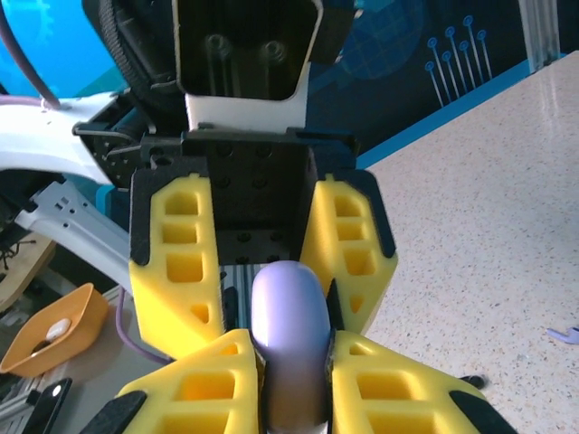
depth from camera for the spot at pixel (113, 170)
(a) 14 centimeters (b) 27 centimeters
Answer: (b)
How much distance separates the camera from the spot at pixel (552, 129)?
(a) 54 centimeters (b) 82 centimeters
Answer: (a)
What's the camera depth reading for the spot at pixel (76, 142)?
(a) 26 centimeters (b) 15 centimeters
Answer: (a)
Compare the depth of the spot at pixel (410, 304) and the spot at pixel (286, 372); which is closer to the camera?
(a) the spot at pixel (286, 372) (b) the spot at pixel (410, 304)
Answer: (a)
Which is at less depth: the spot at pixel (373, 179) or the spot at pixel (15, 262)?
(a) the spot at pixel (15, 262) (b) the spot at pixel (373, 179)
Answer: (b)
